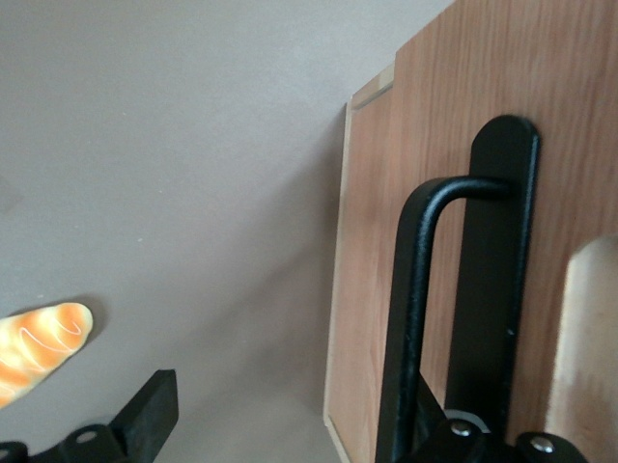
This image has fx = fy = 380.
Where along the depth axis is the handle at (425, 290), counting from the camera, in cm? No need to be exact.
Answer: 12 centimeters.
point (380, 343) further from lens than point (439, 210)
(Y/N)
Answer: Y.
Depth reading at point (80, 229), in cm? No need to be exact.
Answer: 32 centimeters.
Guess how far point (105, 216) is from the lens. In cm, please. No need to be exact.
Answer: 33 centimeters.
How far back from the lens is point (592, 35), in cm? No need to be exact.
Answer: 11 centimeters.
